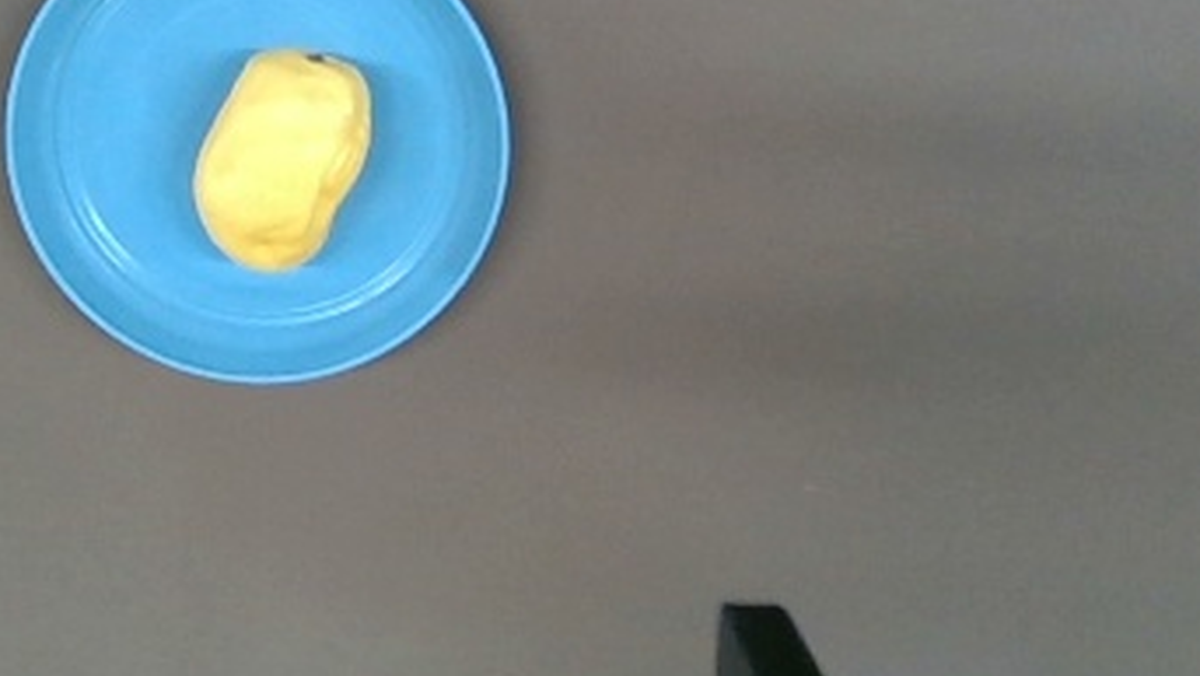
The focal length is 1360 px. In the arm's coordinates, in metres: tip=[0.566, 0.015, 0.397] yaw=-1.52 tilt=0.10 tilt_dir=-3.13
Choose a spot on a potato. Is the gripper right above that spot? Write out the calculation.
Potato: at (281, 162)
Where the gripper would land: (388, 74)
Error right in the picture ≈ -0.039 m
Error up in the picture ≈ -0.026 m
Picture right, in the arm's axes = (cos(yaw), sin(yaw)) = (cos(-1.52), sin(-1.52)) = (0.051, -0.999)
Picture up, in the arm's axes = (-sin(yaw), cos(yaw)) = (0.999, 0.051)
Move = error right * picture right + error up * picture up = -0.039 * (0.051, -0.999) + (-0.026) * (0.999, 0.051) = (-0.028, 0.038) m
Goal = tip + move = (0.566, 0.015) + (-0.028, 0.038) = (0.538, 0.053) m
Length of the move = sqrt((-0.028)^2 + 0.038^2) = 0.047 m
Lined up (within 0.02 m)? 0.047 >= 0.02, so no
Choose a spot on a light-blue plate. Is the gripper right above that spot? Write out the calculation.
Light-blue plate: at (82, 134)
Where the gripper would land: (388, 74)
Error right in the picture ≈ -0.124 m
Error up in the picture ≈ -0.024 m
Picture right, in the arm's axes = (cos(yaw), sin(yaw)) = (cos(-1.52), sin(-1.52)) = (0.051, -0.999)
Picture up, in the arm's axes = (-sin(yaw), cos(yaw)) = (0.999, 0.051)
Move = error right * picture right + error up * picture up = -0.124 * (0.051, -0.999) + (-0.024) * (0.999, 0.051) = (-0.030, 0.123) m
Goal = tip + move = (0.566, 0.015) + (-0.030, 0.123) = (0.536, 0.138) m
Length of the move = sqrt((-0.030)^2 + 0.123^2) = 0.127 m
Lined up (within 0.02 m)? 0.127 >= 0.02, so no
